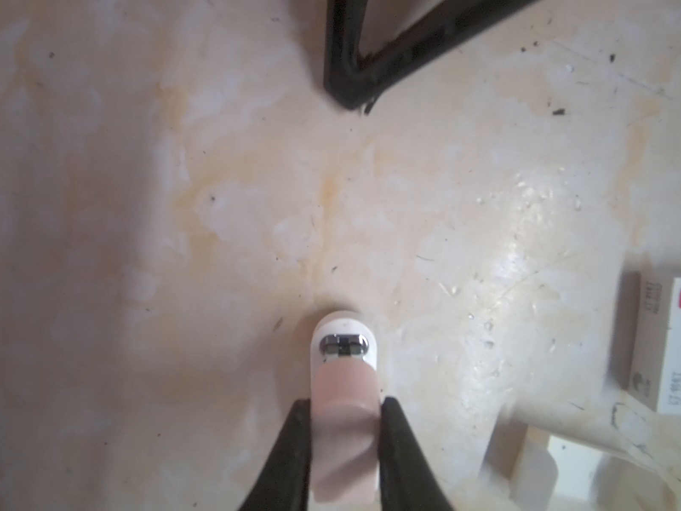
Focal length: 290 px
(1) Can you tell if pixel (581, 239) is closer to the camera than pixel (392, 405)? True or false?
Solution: false
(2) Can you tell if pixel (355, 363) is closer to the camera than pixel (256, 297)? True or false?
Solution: true
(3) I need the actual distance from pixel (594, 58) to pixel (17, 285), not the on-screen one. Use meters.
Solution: The estimated distance from pixel (17, 285) to pixel (594, 58) is 0.26 meters.
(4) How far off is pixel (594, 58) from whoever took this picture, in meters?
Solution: Pixel (594, 58) appears at a camera distance of 0.12 meters.
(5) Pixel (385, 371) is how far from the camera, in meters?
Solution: Looking through the camera, pixel (385, 371) is about 0.13 meters away.
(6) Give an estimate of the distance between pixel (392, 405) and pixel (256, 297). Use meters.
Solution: In the real scene, pixel (392, 405) and pixel (256, 297) are separated by 0.07 meters, point to point.
